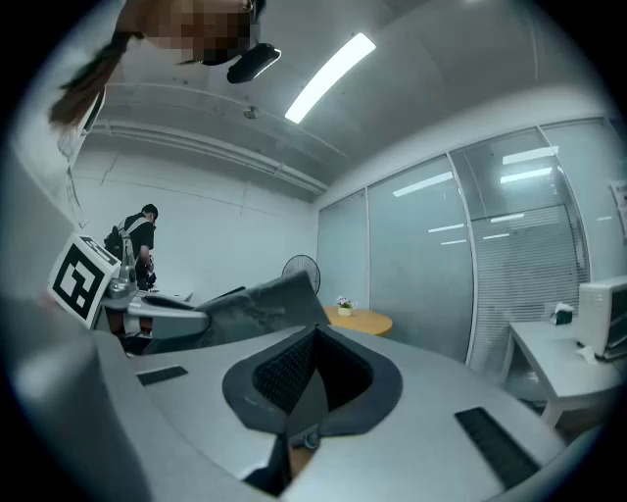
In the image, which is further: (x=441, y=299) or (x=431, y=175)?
(x=431, y=175)

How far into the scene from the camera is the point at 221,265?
76.28 inches

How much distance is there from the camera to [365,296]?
1.73 meters

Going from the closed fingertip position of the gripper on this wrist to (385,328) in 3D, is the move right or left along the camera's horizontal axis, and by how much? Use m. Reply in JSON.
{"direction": "right", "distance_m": 0.512}

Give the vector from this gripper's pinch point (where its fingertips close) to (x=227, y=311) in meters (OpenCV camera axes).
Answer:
(-0.112, 0.027, 0.067)

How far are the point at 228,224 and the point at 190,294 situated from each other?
3.743ft

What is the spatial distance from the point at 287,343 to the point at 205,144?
2573mm

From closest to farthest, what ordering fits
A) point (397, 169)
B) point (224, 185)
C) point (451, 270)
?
point (451, 270) < point (397, 169) < point (224, 185)

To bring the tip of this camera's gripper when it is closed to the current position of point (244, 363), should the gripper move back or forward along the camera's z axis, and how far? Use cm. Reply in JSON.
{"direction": "back", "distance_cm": 4.9}

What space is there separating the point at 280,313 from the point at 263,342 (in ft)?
0.41

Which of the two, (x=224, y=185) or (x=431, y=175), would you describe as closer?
(x=431, y=175)

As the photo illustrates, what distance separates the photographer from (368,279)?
5.714ft

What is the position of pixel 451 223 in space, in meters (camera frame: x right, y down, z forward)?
(1.272, -0.267, 1.096)

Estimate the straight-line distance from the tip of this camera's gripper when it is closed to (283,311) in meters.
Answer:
0.11

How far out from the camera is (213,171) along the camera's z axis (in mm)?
1911

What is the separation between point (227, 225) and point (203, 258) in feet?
1.96

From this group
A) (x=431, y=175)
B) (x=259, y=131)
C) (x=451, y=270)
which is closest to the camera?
(x=451, y=270)

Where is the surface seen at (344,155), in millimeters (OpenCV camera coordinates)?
(474, -1614, 2210)

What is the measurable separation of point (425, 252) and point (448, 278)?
334mm

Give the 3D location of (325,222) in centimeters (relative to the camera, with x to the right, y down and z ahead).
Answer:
(17.4, -52.9, 263.0)

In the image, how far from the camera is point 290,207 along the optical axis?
2.74m

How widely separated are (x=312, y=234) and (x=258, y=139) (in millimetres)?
2117

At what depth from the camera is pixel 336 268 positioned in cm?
223.4

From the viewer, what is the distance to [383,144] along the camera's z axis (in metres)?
1.81

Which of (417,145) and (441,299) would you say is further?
(417,145)

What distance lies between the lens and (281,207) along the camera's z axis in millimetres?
2632

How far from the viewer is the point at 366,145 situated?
2.07 metres
